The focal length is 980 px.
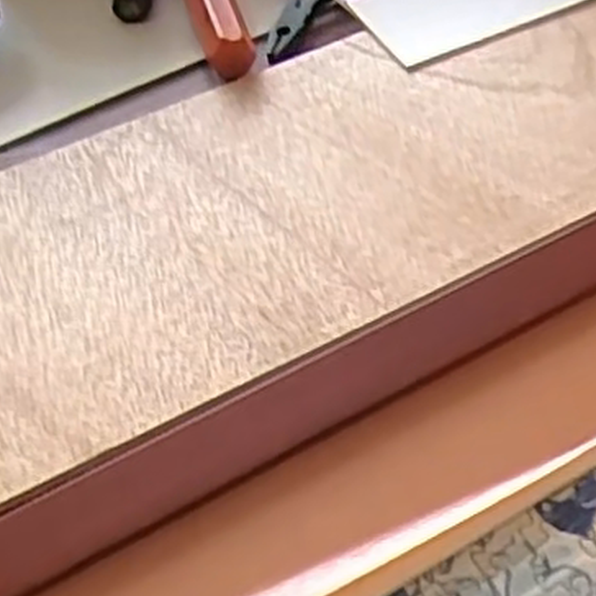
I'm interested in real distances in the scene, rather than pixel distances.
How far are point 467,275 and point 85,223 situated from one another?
147mm

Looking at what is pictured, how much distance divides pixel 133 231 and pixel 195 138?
0.187 ft

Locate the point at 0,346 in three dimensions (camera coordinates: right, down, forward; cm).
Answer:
(-10.2, 1.7, 34.8)

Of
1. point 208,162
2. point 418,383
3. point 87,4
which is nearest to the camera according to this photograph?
point 418,383

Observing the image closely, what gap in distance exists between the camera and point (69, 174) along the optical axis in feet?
1.334

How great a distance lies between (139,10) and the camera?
47.8 cm

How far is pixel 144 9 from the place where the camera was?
478 mm

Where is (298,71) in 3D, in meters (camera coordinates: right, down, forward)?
(0.001, -0.099, 0.436)

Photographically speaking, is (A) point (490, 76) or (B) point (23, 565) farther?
(A) point (490, 76)

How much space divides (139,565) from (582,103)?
257 millimetres

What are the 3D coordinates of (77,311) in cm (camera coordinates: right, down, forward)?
(-7.7, 0.5, 35.4)

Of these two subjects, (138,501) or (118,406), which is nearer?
(138,501)

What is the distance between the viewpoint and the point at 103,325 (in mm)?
349

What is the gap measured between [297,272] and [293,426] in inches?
2.80

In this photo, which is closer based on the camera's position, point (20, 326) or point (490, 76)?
point (20, 326)

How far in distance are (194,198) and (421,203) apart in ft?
0.290

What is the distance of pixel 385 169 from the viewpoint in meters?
0.390

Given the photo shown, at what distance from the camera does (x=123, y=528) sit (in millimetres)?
290

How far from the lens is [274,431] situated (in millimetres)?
305

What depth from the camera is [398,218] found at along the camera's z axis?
37.1 centimetres

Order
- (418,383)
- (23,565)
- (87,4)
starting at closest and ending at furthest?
(23,565)
(418,383)
(87,4)

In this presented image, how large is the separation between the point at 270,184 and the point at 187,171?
0.118 feet

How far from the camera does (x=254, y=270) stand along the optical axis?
360 mm
